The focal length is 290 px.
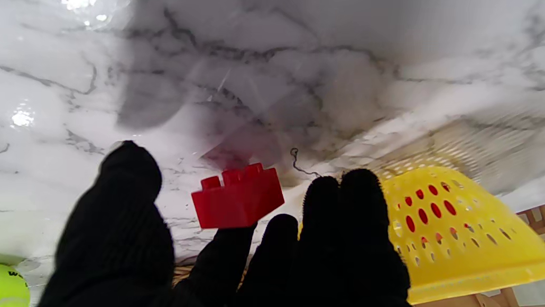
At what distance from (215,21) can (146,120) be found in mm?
52

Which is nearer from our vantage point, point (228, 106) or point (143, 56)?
point (143, 56)

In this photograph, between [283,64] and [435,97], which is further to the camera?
[435,97]

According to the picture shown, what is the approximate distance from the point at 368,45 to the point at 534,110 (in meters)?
0.116

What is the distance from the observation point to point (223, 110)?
0.118 m

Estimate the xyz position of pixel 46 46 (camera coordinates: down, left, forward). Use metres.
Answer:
(-0.032, 0.067, 0.080)

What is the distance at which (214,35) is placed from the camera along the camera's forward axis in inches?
3.49

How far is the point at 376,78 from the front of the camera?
0.389 ft

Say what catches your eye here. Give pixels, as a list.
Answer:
- red brick [238,196]

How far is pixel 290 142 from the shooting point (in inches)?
5.69

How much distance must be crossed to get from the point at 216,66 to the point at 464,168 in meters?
0.187

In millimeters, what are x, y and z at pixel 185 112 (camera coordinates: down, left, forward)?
(-16, 35, 114)

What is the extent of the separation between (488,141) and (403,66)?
10.3 centimetres

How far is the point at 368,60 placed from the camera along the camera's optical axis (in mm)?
109

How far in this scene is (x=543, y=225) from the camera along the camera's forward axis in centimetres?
58.4

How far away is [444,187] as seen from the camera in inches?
6.55

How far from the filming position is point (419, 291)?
138 mm

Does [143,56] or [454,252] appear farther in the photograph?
[454,252]
